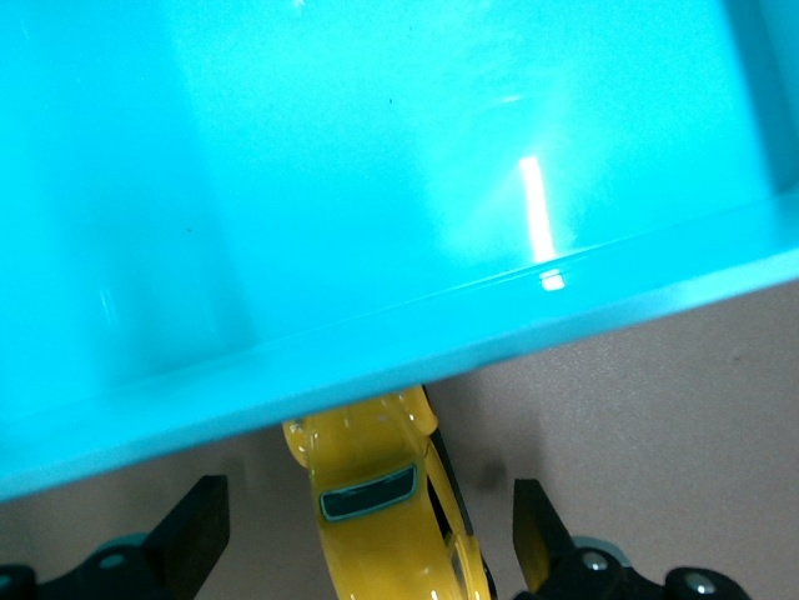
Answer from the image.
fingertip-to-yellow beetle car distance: 0.04 metres
